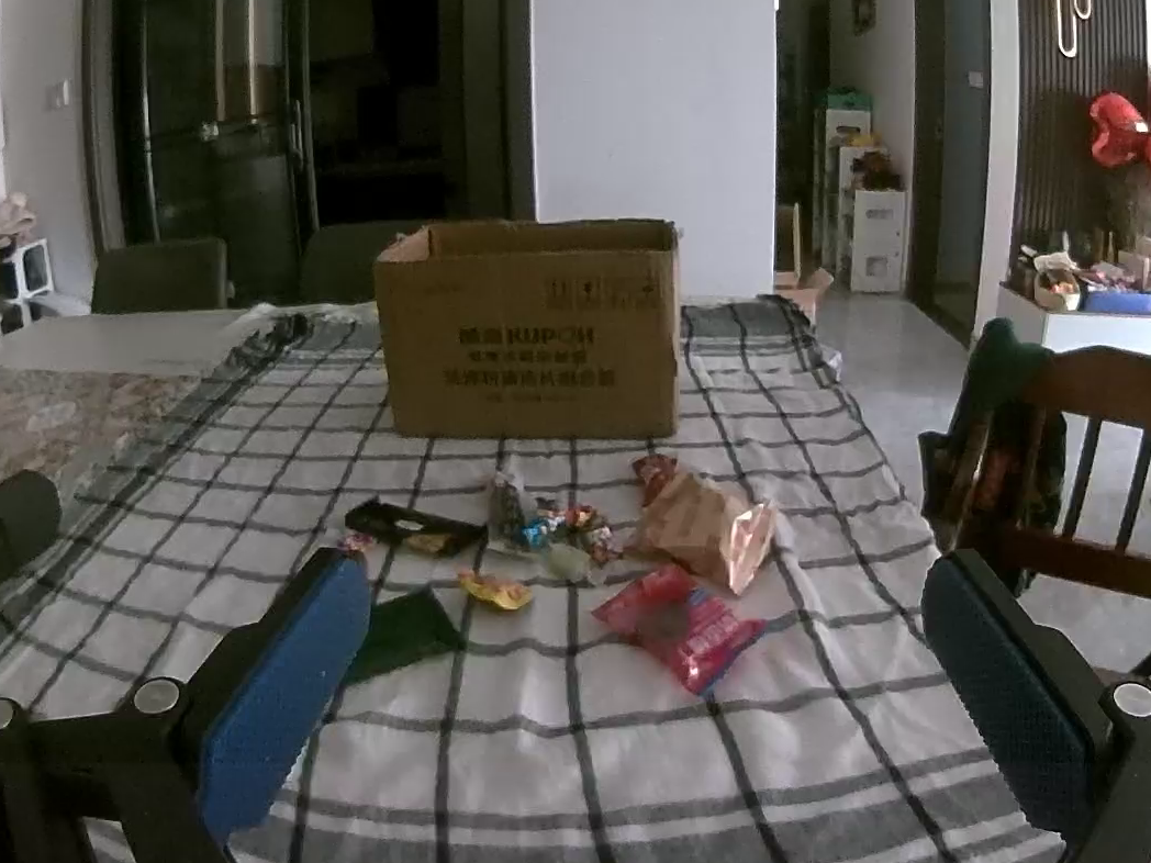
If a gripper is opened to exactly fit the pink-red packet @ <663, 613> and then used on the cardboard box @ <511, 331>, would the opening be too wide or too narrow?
too narrow
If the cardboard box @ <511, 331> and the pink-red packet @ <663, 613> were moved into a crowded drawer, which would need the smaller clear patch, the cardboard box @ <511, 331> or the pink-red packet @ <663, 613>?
the pink-red packet
